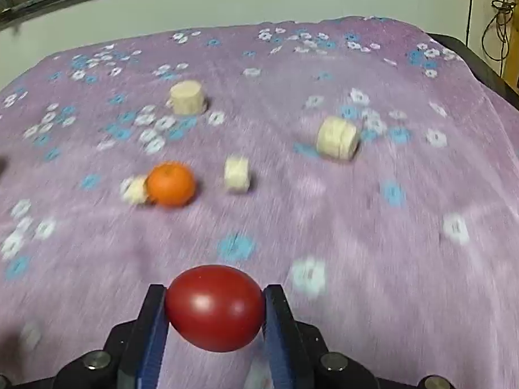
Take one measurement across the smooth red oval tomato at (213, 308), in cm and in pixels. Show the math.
True span ≈ 3.0 cm
Edges: (165, 308), (264, 308)
Span in the image = 264 - 165 = 99 px
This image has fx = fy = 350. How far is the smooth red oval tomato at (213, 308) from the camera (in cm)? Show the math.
Depth = focal length × true span / span in the image = 350 × 3.0 / 99 = 10.6 cm
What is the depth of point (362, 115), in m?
0.30
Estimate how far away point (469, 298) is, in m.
0.15
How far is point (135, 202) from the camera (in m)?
0.26
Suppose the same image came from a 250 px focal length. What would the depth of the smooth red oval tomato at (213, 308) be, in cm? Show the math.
Depth = focal length × true span / span in the image = 250 × 3.0 / 99 = 7.6 cm
